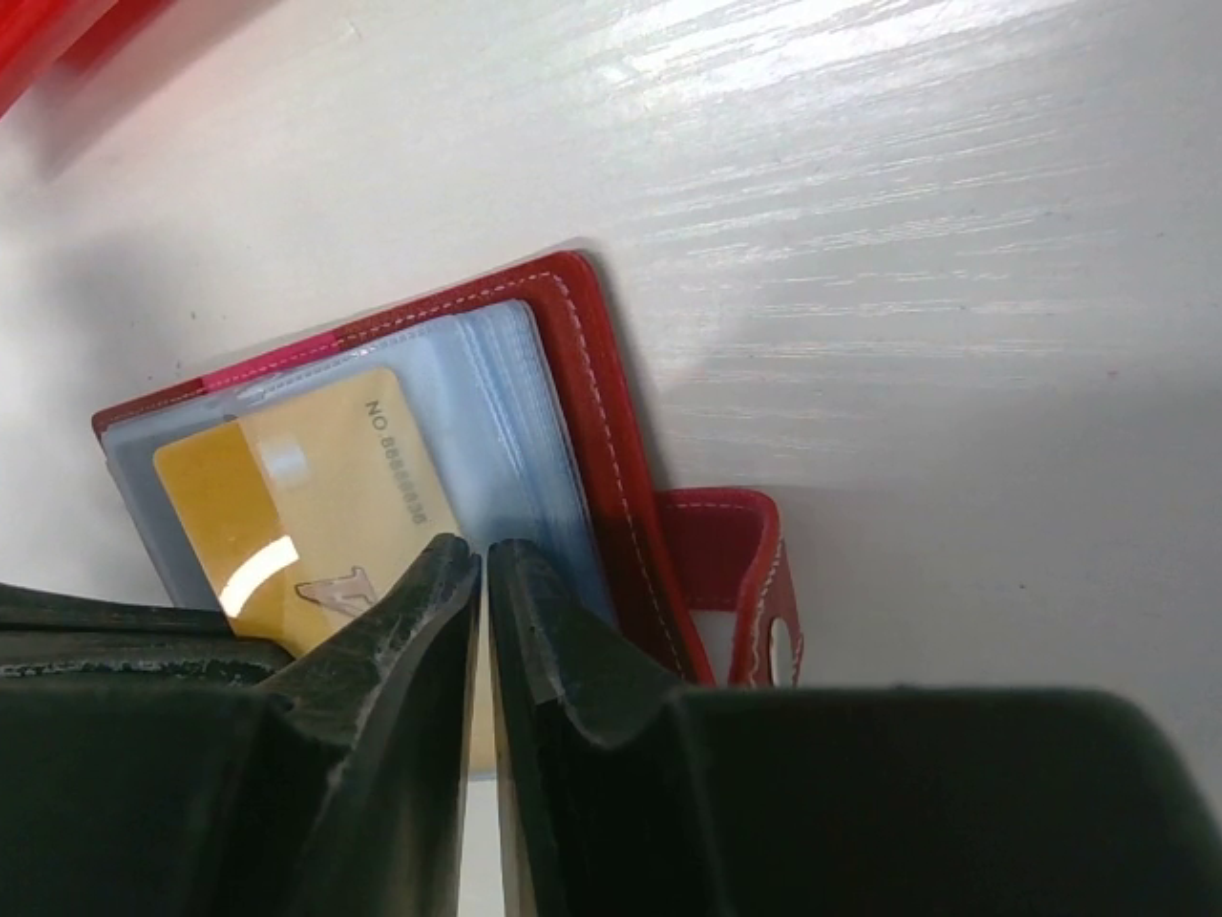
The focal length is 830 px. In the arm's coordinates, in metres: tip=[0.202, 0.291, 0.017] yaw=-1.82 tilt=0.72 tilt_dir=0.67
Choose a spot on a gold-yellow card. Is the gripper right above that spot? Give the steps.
Gold-yellow card: at (306, 491)
Going straight down, the gripper lands at: (485, 556)
Error right in the picture ≈ -0.041 m
Error up in the picture ≈ 0.002 m
Picture right, in the arm's axes = (cos(yaw), sin(yaw)) = (cos(-1.82), sin(-1.82)) = (-0.247, -0.969)
Picture up, in the arm's axes = (-sin(yaw), cos(yaw)) = (0.969, -0.247)
Move = error right × picture right + error up × picture up = -0.041 × (-0.247, -0.969) + 0.002 × (0.969, -0.247) = (0.012, 0.039) m
New position = tip + move = (0.202, 0.291) + (0.012, 0.039) = (0.214, 0.330) m
Distance to move = √(0.012² + 0.039²) = 0.041 m
Lined up (within 0.02 m)? 0.041 ≥ 0.02, so no
